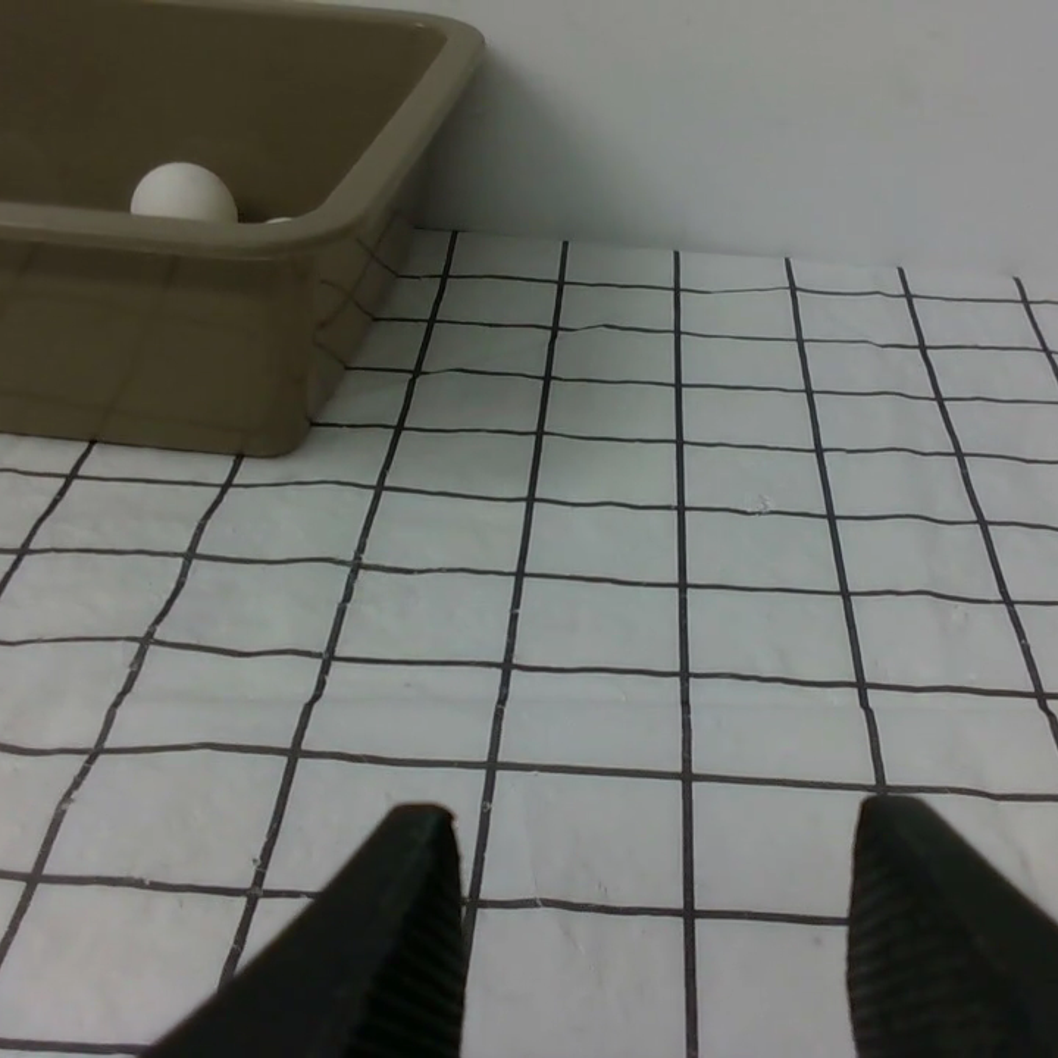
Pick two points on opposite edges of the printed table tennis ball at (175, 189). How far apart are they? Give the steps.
True size: about 3.5 cm
Edges: (137, 186), (229, 194)
Apparent size = sqrt((229 - 137)^2 + (194 - 186)^2) = 92 px
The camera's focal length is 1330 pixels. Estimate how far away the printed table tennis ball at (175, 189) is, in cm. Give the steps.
Depth = focal length * true size / apparent size = 1330 * 3.5 / 92 = 50.6 cm
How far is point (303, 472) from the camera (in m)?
0.43
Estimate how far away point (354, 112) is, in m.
0.55
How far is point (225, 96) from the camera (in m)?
0.55
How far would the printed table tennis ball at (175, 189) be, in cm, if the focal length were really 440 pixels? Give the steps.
Depth = focal length * true size / apparent size = 440 * 3.5 / 92 = 16.7 cm
